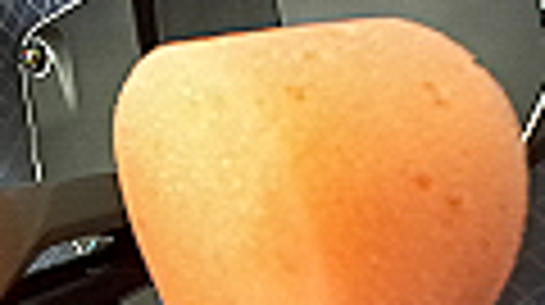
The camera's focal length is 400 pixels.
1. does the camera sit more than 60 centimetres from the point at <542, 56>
Nope
